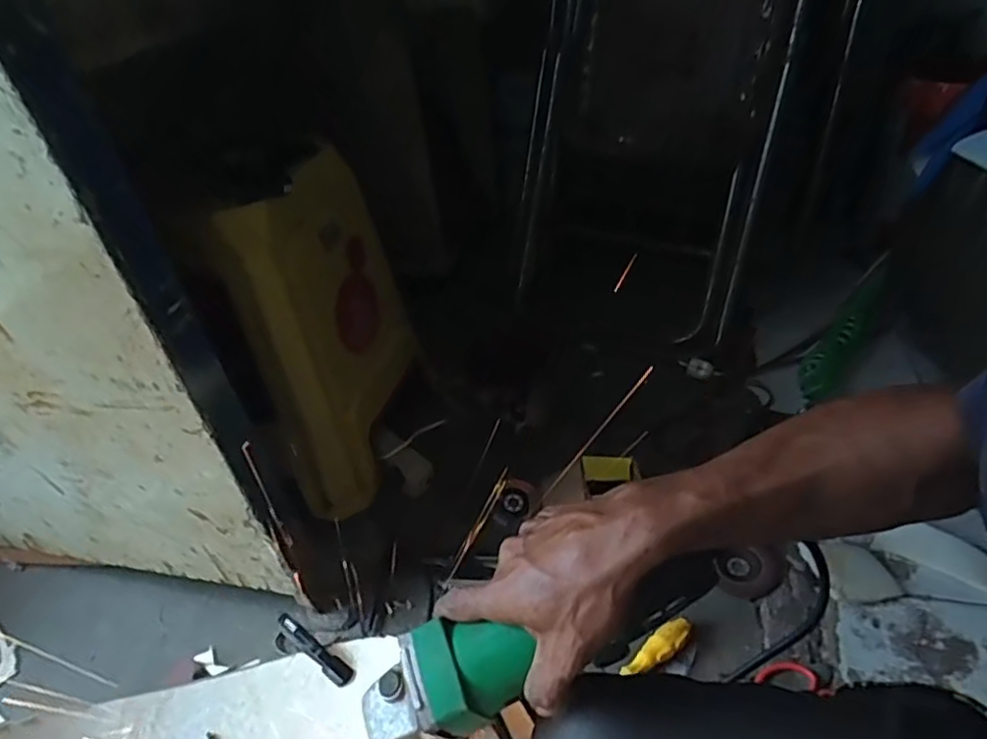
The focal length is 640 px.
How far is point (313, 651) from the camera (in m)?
0.52
